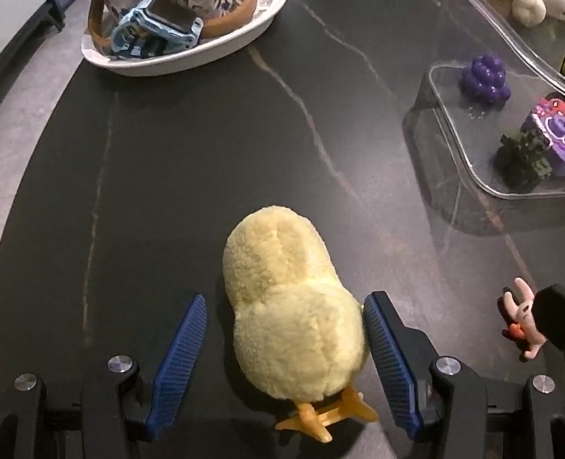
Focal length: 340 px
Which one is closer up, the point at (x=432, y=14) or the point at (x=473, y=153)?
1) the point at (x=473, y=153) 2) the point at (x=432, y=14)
1)
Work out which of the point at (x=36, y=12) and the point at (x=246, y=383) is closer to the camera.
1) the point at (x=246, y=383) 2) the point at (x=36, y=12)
1)
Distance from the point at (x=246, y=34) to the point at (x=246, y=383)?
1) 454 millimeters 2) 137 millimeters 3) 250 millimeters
3)
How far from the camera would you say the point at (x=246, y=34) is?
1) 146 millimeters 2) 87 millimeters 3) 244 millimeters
3)
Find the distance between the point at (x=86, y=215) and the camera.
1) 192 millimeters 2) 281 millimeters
1)
